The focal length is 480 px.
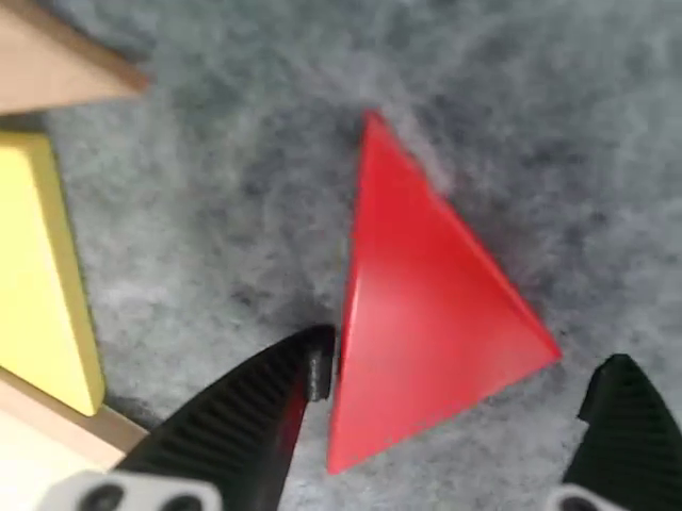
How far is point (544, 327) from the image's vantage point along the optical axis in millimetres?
112

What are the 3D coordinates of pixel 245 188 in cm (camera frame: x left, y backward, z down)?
(2.1, -9.6, -1.3)

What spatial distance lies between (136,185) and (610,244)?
0.322ft

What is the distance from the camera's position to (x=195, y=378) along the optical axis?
122mm

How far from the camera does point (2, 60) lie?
7.8 centimetres

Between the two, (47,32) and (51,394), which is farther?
(51,394)

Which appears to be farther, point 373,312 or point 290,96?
point 373,312

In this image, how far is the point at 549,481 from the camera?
0.14 m

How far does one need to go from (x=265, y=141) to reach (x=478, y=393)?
0.08 m

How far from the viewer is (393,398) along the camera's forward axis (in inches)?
4.62

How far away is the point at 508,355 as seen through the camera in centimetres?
11.4

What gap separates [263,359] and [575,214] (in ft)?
0.24

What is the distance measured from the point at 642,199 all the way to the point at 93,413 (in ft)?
0.44

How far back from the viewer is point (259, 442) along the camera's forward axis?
0.285 ft

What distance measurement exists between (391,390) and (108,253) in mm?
71

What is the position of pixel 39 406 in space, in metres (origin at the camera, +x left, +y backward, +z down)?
(0.075, -0.116, 0.036)

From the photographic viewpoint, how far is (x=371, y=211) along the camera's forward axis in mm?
96

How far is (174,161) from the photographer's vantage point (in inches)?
3.65

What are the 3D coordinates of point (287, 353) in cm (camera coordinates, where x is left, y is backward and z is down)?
(1.4, -10.8, 2.2)

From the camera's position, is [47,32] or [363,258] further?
[363,258]

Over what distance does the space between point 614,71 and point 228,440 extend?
94mm
